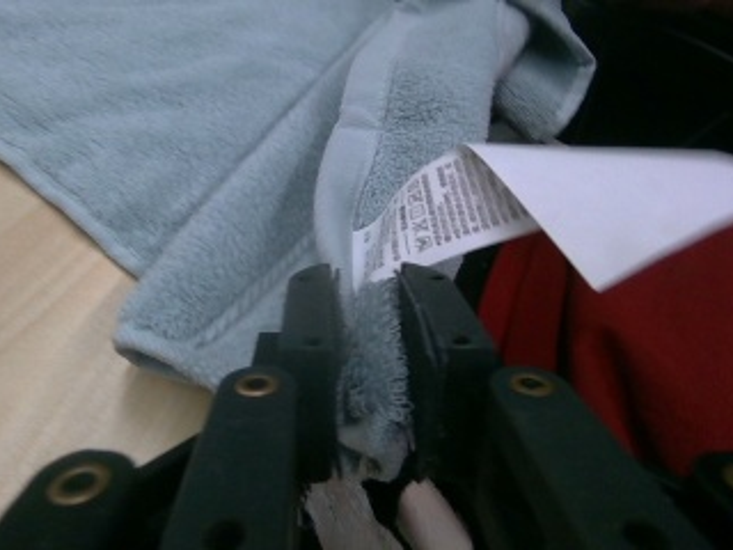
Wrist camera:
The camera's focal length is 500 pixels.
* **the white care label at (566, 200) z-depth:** 0.14 metres
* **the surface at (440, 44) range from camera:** 0.21 metres
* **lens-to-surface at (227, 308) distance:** 0.16 metres
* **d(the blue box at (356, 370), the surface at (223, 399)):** No blue box in view
